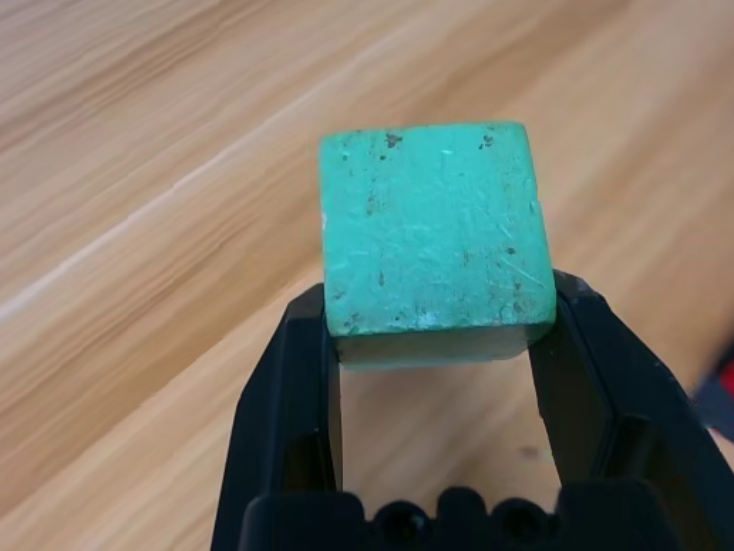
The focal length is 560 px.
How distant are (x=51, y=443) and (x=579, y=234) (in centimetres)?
22.2

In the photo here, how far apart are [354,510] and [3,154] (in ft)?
1.069

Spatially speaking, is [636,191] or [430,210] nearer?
[430,210]

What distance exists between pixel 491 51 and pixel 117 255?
0.218 metres

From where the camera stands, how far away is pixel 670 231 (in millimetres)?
228

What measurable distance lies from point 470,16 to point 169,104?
17.8 centimetres

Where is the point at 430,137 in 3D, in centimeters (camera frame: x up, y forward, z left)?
(2.6, 10.4, -1.2)

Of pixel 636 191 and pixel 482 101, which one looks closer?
pixel 636 191

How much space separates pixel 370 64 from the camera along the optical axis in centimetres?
30.9

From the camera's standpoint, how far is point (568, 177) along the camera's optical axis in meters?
0.250

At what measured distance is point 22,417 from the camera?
21.4 centimetres

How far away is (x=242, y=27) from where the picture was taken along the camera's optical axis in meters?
0.344

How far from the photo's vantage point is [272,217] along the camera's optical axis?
0.843 ft

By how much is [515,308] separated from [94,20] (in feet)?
1.260

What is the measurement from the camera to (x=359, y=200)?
0.101 meters

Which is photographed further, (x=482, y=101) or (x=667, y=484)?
(x=482, y=101)

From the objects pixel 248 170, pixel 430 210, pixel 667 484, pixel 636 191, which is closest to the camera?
pixel 667 484

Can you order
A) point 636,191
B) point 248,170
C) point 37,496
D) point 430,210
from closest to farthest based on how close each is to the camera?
point 430,210, point 37,496, point 636,191, point 248,170

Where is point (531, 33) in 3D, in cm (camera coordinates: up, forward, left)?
(13.3, 30.8, -9.0)

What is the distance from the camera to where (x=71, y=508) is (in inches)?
7.59

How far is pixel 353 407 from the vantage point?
20.3cm

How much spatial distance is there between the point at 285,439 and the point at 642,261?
18.8cm

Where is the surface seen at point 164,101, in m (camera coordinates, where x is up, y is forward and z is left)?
(0.098, 0.313, 0.114)
